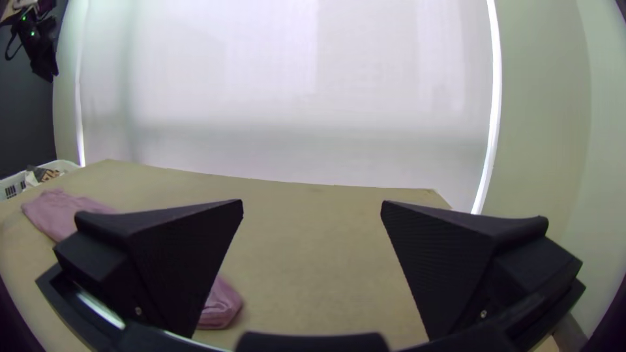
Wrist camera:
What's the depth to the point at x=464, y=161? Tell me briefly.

It's roughly 612 millimeters from the lens.

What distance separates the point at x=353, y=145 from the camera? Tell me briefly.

That's 633 millimeters.

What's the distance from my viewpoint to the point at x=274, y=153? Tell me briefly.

657 millimeters from the camera.

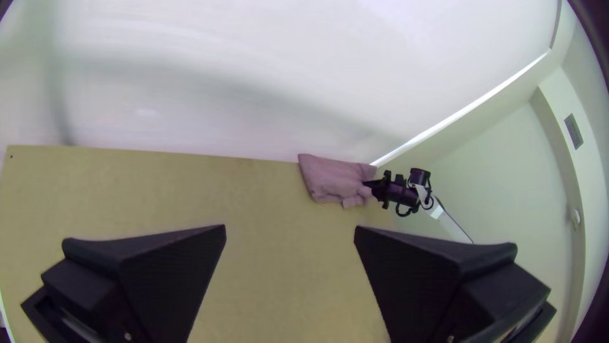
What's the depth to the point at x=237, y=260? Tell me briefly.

It's roughly 389 millimeters from the lens.

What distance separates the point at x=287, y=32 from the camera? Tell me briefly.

That's 313 millimeters.

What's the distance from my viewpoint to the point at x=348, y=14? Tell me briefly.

294 millimeters from the camera.

